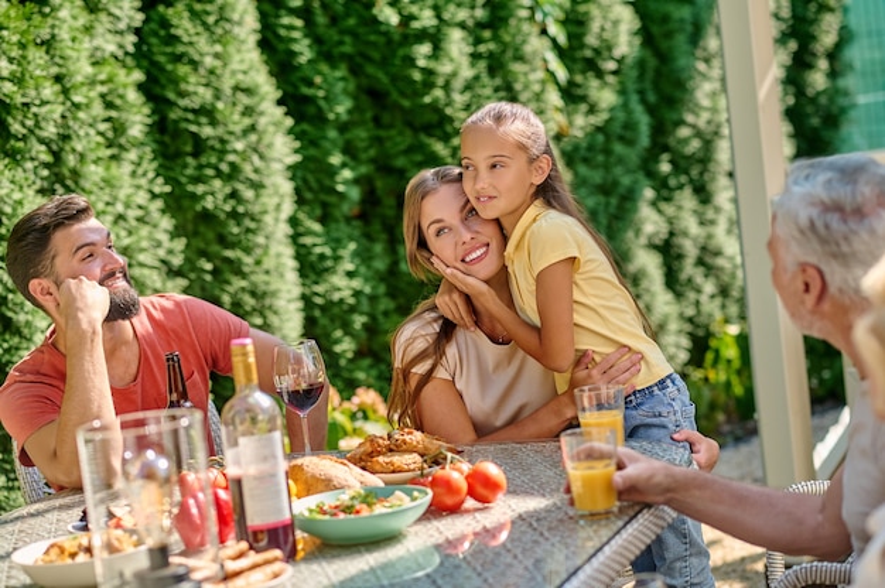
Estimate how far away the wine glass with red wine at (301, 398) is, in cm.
277.9
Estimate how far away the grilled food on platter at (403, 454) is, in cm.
260.0
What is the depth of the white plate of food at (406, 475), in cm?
251.4
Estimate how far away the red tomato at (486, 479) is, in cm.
235.9
